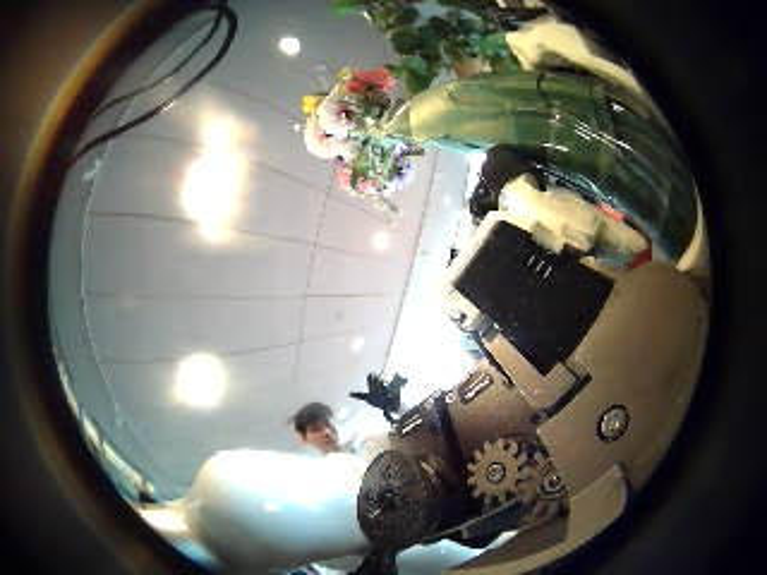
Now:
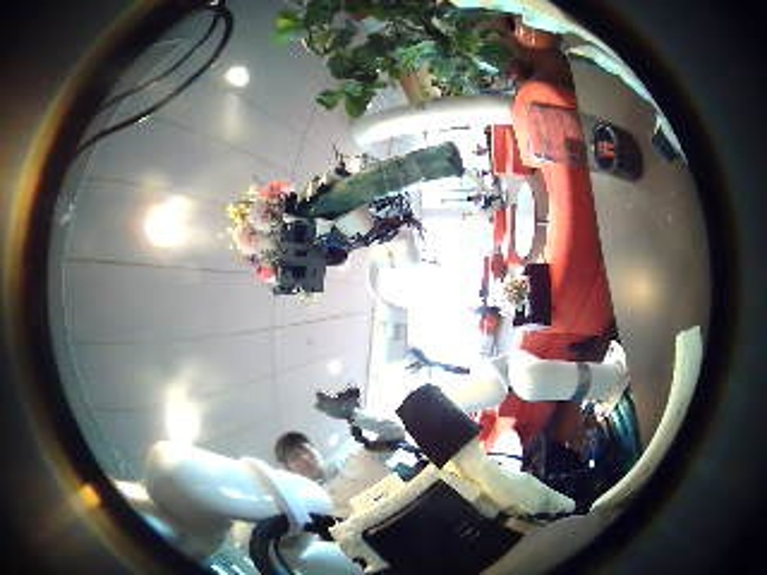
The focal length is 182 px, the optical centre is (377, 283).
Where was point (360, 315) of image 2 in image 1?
[390, 296]
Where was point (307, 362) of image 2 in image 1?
[333, 335]
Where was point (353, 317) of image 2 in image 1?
[383, 297]
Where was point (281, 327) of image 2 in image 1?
[314, 296]
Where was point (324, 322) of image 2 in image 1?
[355, 298]
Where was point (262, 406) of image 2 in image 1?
[282, 371]
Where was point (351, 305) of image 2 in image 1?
[383, 285]
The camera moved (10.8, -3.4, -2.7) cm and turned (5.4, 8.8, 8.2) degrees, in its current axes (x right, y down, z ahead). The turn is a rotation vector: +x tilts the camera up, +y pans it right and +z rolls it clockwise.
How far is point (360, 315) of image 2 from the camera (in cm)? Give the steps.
In image 1: (390, 296)
Lens distortion: small
With the camera's turn undone = (390, 296) rotated by (-5.4, -8.8, -8.2) degrees = (365, 313)
Disparity in x = 365 - 360 = 5 px, too small to triangulate
Depth by eye ≈ 340.2 cm
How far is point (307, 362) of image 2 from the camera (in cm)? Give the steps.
In image 1: (333, 335)
Lens distortion: too large to triangulate
Depth by eye ≈ 226.9 cm
